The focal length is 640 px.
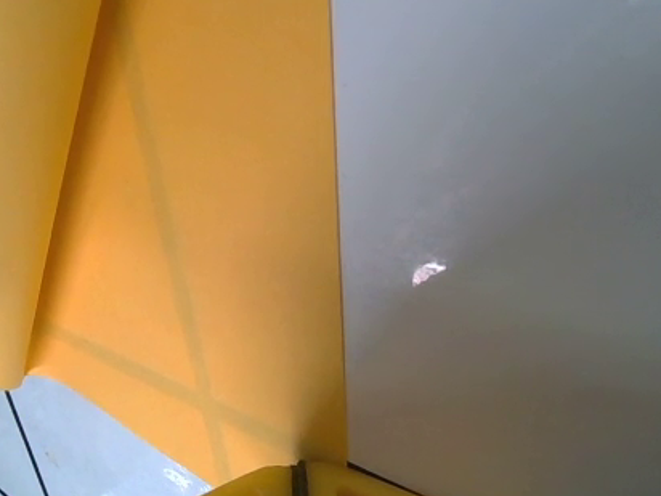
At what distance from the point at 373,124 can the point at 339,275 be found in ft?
0.06

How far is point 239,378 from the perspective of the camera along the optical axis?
0.10 metres

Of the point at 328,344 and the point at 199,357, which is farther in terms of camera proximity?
the point at 199,357

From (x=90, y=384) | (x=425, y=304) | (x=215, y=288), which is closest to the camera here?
(x=425, y=304)

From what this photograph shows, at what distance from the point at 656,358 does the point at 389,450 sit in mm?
36

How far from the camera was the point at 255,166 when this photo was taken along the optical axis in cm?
7.5

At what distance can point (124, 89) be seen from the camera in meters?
0.09

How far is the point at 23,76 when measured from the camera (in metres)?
0.07

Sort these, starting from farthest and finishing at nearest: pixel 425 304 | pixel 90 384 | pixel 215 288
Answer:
pixel 90 384 > pixel 215 288 > pixel 425 304

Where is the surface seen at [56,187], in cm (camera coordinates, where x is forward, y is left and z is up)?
(9.4, 4.2, 0.9)

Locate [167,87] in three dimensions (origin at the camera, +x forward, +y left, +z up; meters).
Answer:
(0.080, 0.021, 0.020)

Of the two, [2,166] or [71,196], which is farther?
[71,196]

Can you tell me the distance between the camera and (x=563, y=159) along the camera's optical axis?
52 mm

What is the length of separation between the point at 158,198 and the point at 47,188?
17mm

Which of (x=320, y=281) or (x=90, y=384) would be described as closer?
(x=320, y=281)

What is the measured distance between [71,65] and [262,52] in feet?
0.09

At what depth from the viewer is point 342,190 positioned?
2.68 inches

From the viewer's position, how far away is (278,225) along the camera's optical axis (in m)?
0.08

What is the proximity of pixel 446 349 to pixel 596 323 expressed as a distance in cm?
1.6

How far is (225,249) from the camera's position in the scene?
0.279 feet

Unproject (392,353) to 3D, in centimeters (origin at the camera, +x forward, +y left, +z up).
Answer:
(7.3, -0.7, -1.2)

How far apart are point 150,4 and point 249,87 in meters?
0.02

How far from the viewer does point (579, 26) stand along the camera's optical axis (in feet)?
0.16
